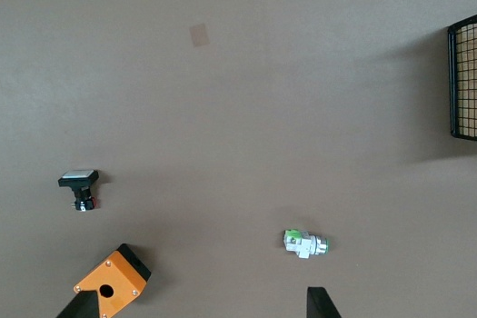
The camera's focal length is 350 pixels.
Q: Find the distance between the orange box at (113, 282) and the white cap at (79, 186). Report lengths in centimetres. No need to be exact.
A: Roughly 15 centimeters.
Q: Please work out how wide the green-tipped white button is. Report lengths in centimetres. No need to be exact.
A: About 4 centimeters, judging by the image.
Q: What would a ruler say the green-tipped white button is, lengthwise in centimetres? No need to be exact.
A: About 7 centimeters, I think.
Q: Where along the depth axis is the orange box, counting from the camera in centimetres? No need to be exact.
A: 52 centimeters or so.
